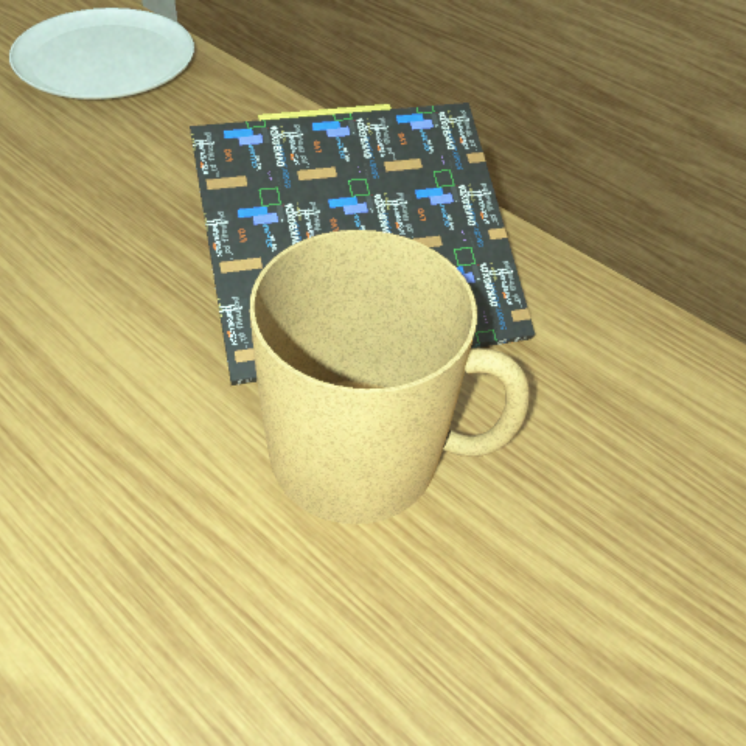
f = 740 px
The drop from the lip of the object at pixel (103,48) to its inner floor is 8mm.
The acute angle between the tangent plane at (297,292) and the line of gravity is 0 deg.
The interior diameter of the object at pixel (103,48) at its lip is 138mm.
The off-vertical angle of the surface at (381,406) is 0 deg.
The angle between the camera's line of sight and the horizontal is 50 deg.
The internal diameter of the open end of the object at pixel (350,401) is 86mm.
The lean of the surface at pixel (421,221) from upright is 68 deg.
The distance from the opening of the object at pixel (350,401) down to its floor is 100mm.
